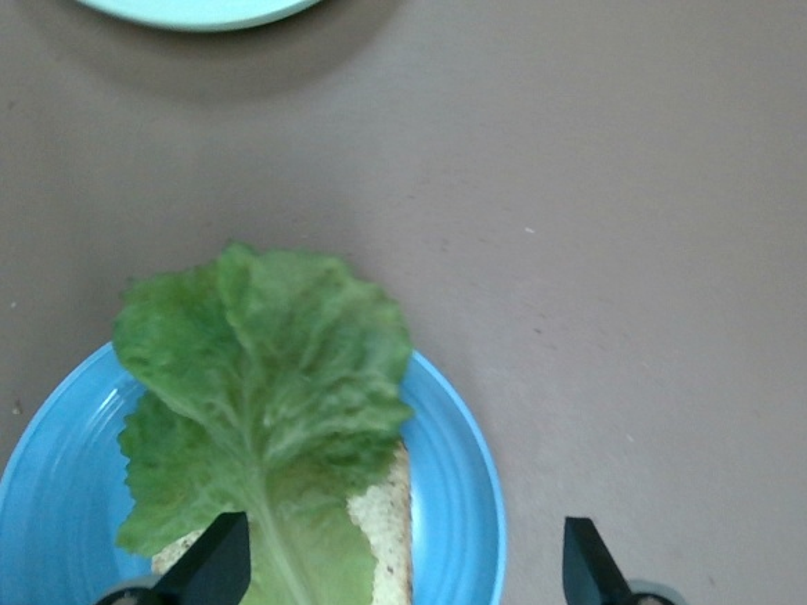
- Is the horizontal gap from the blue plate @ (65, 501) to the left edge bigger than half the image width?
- No.
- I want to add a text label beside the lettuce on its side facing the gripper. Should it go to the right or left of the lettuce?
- Right.
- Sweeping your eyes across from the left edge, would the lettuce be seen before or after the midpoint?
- Before.
